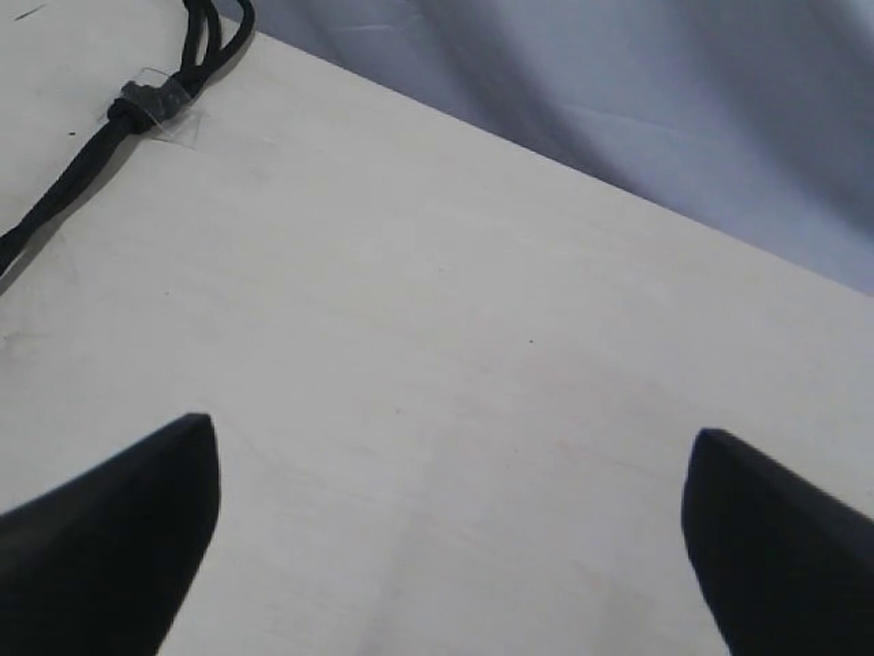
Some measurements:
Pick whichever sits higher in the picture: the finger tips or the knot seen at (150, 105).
The knot seen at (150, 105).
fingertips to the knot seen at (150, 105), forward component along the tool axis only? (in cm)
About 31.8 centimeters.
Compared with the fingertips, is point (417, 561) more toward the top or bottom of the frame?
Bottom.
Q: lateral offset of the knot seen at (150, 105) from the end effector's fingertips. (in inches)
Left by 6.6 inches.
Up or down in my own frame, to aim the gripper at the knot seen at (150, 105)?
Up.
